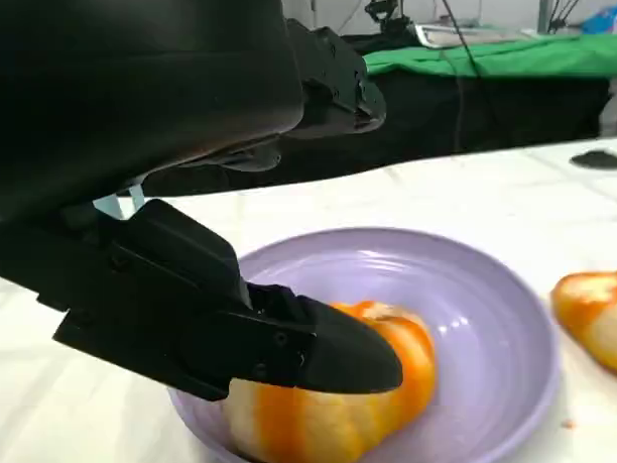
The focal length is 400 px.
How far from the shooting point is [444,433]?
0.566 ft

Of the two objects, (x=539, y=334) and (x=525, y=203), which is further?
(x=525, y=203)

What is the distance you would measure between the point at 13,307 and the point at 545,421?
1.212 feet

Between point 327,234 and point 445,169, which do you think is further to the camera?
point 445,169

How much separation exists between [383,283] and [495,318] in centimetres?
7.7

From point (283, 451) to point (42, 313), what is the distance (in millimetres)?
248

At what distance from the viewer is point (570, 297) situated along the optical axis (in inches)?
8.48

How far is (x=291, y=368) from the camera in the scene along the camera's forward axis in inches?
4.07

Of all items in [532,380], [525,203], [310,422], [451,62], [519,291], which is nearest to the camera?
[310,422]

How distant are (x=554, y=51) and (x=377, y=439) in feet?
2.600

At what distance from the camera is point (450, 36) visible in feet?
3.160

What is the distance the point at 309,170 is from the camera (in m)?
0.766

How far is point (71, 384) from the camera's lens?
23.2 cm

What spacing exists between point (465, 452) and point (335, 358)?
0.098 m

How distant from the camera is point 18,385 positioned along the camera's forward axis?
237 mm

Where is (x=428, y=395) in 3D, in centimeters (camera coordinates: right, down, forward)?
(5.4, 7.4, 17.6)

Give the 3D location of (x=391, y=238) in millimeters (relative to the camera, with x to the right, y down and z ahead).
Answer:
(62, 5, 298)

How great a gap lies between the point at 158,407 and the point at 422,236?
200 millimetres

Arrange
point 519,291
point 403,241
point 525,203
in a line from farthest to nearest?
point 525,203 → point 403,241 → point 519,291

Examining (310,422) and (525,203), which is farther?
(525,203)

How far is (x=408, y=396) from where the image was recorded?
0.550 ft

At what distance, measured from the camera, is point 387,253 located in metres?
0.296

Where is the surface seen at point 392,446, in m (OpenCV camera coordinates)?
(0.036, 0.093, 0.169)
